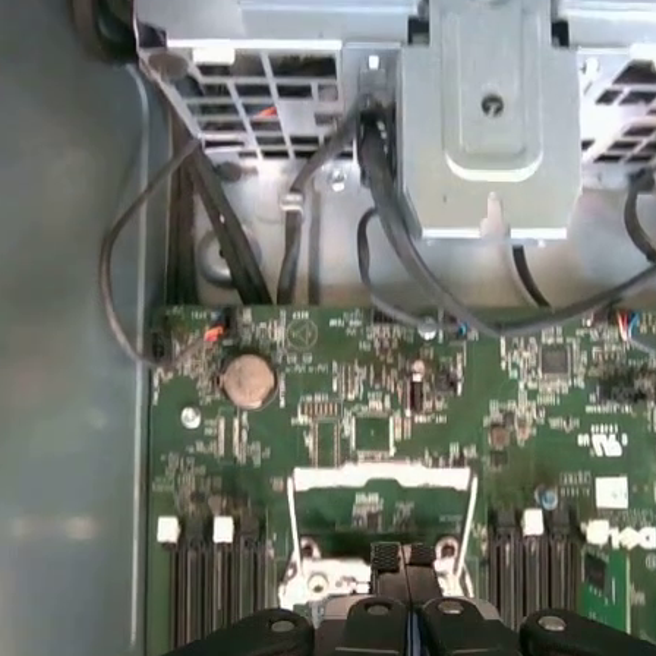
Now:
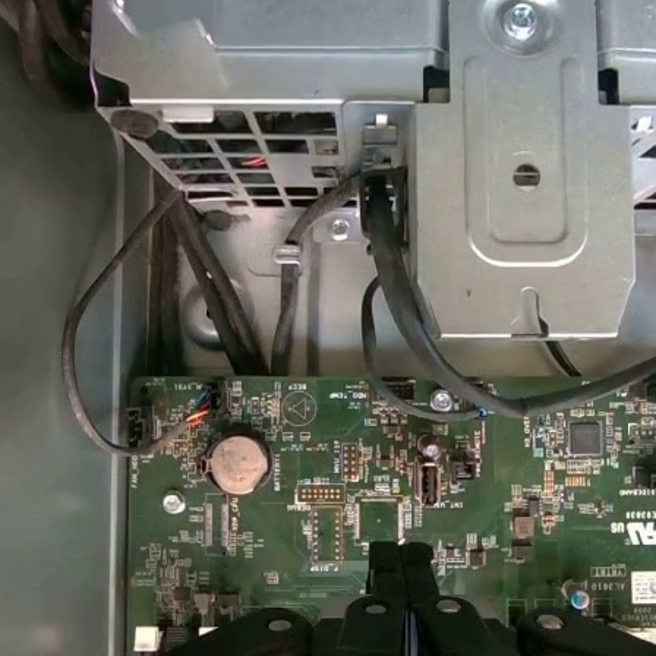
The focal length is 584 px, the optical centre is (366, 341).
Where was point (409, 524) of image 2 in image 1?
[399, 437]
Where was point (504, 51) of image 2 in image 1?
[474, 4]
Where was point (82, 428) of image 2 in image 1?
[115, 336]
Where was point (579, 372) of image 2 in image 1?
[548, 303]
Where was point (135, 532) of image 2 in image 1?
[156, 443]
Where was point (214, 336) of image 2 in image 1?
[226, 274]
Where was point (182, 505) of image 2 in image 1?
[198, 419]
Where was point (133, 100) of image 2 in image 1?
[169, 42]
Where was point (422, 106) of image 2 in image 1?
[407, 47]
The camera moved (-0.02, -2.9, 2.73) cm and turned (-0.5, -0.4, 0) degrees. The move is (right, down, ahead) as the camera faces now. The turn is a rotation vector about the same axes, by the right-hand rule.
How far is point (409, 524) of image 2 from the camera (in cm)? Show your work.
In image 1: (399, 437)
Lens distortion: small
With the camera's turn undone = (399, 437) rotated by (0.5, 0.4, 0) degrees = (403, 432)
Shift in y = 432 - 524 = -92 px
Pixels from centre = 432 - 341 = 91 px
Depth = (focal length * move down - pixels from centre * move ahead) / shift = (584 * (-2.9) - 91 * 2.73) / (-92) = (-1693.6 - 248.43) / (-92) = -1942.03 / (-92) = 21.1 cm
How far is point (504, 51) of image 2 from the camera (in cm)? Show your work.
In image 1: (474, 4)
Lens distortion: small
With the camera's turn undone = (474, 4) rotated by (0.5, 0.4, 0) degrees = (479, -3)
Shift in y = -3 - 51 = -54 px
Pixels from centre = -3 - 341 = -344 px
Depth = (focal length * move down - pixels from centre * move ahead) / shift = (584 * (-2.9) - (-344) * 2.73) / (-54) = (-1693.6 - (-939.12)) / (-54) = -754.48 / (-54) = 14.0 cm
